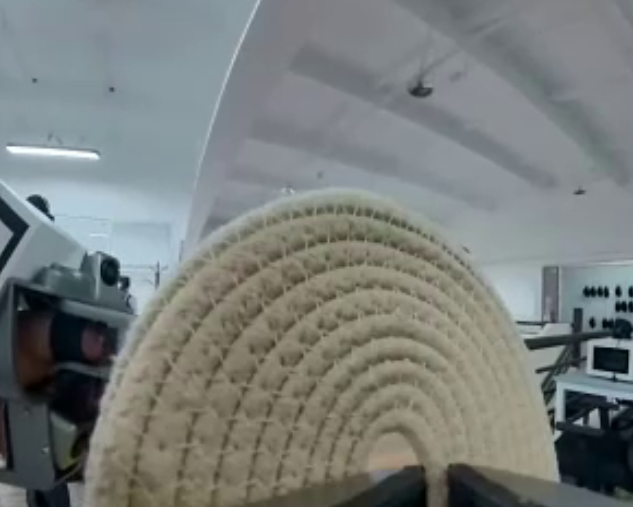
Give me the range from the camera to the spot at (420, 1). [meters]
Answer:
It's roughly 2.27 metres from the lens.
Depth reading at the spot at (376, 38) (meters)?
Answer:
I'd say 2.85 metres.
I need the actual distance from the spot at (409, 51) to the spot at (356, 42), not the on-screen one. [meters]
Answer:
Somewhere around 0.50 metres.
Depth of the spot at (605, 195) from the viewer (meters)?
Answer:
The camera is 4.25 metres from the spot at (605, 195).
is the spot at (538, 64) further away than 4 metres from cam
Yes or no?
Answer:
No.
